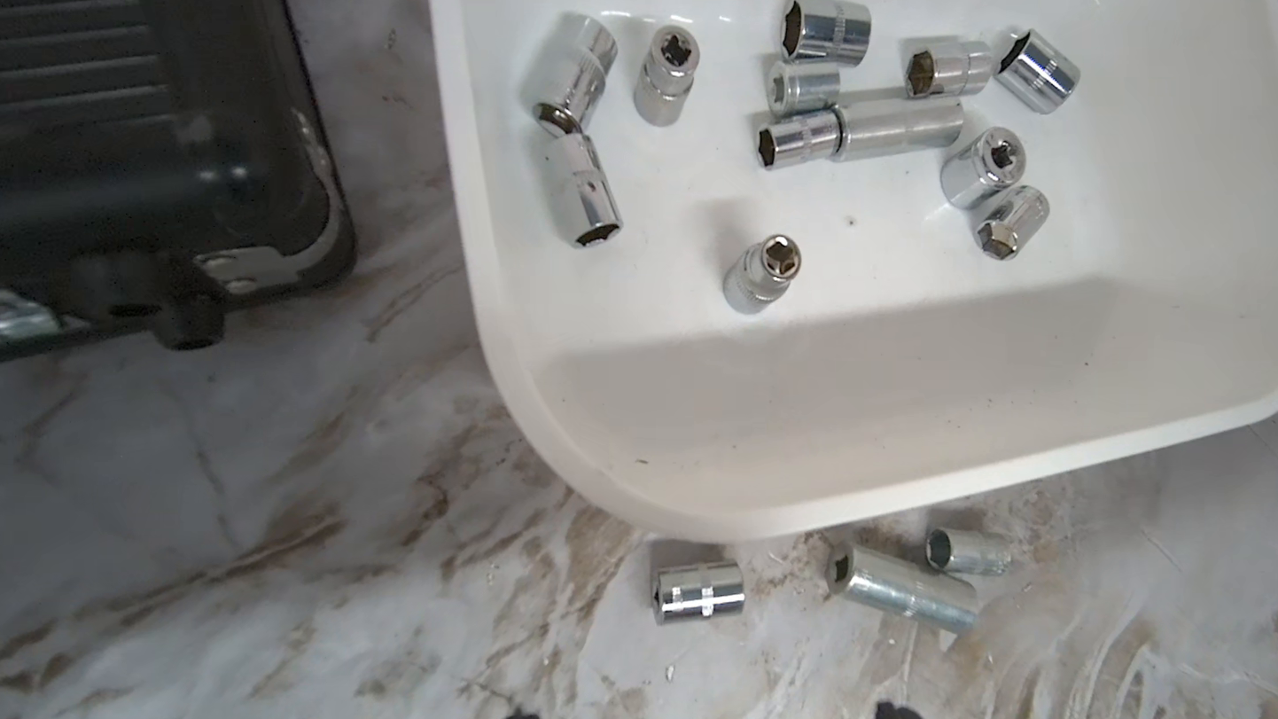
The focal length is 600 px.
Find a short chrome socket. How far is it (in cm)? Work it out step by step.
Pixel: (825, 25)
Opposite edges: (783, 25), (869, 35)
Span in pixels = sqrt((869 - 783)**2 + (35 - 25)**2) = 87 px
True span ~ 2.9 cm
Distance = focal length * true span / span in pixels = 600 * 2.9 / 87 = 20.0 cm
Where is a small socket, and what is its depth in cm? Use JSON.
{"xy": [1015, 221], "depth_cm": 20.8}
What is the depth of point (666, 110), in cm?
18.3
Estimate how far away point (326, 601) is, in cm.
15.4
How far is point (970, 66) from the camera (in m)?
0.210
